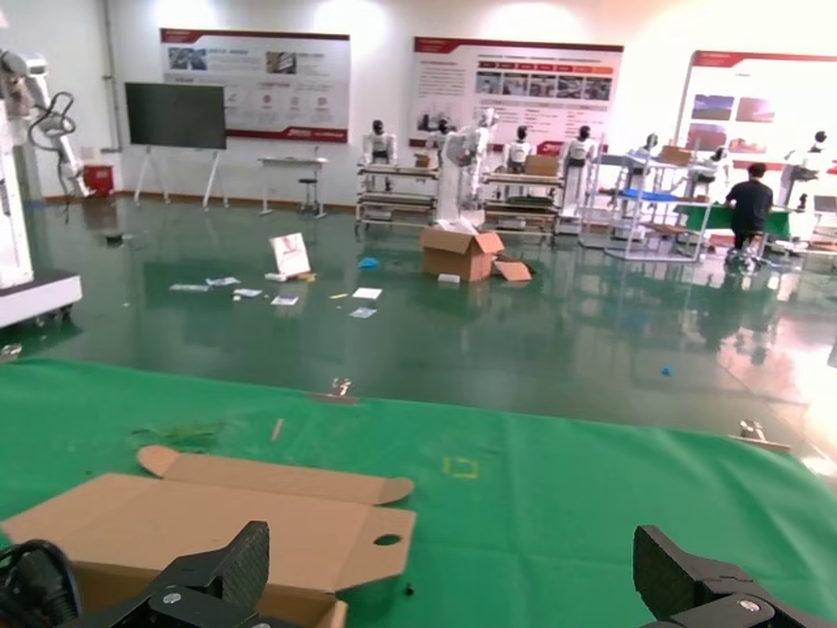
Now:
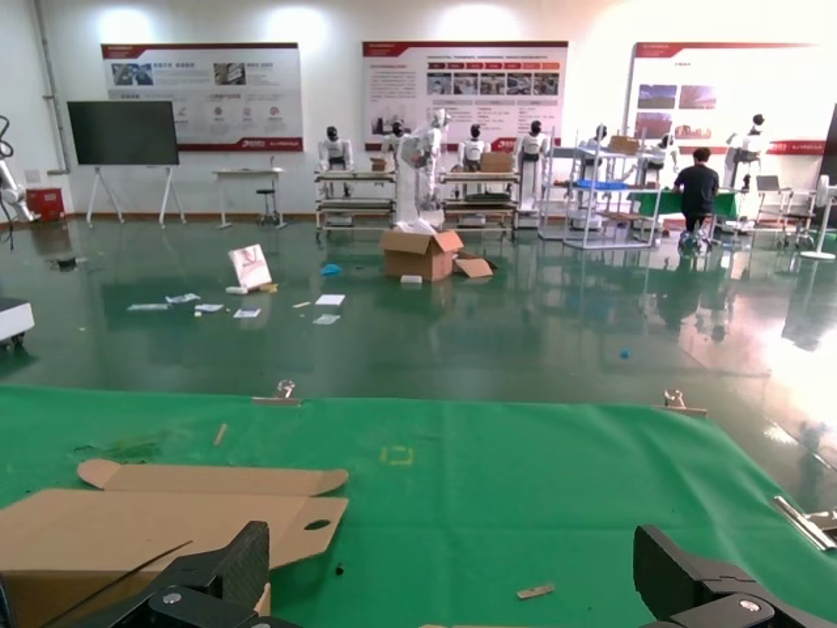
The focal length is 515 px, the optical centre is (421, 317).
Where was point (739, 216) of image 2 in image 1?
[792, 236]
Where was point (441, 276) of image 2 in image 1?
[479, 277]
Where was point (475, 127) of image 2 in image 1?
[522, 129]
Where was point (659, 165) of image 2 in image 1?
[710, 178]
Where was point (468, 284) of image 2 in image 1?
[506, 287]
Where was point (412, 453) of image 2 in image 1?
[476, 466]
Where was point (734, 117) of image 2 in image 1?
[793, 132]
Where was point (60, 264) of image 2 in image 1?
[108, 240]
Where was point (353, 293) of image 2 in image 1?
[390, 288]
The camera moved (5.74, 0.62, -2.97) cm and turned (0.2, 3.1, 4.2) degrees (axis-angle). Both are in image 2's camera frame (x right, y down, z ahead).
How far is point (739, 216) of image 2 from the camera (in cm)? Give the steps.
Same point in image 1: (792, 236)
Lens distortion: small
Without the rotation = (792, 236) rotated by (-0.2, -3.1, -4.2) degrees = (745, 216)
Shift in x = 745 − 739 = 6 px, too small to triangulate
Estimated depth ≈ 651.8 cm
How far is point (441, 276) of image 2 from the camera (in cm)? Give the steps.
Same point in image 1: (479, 277)
Lens distortion: small
Without the rotation = (479, 277) rotated by (-0.2, -3.1, -4.2) degrees = (448, 276)
Shift in x = 448 − 441 = 7 px, too small to triangulate
Estimated depth ≈ 451.4 cm
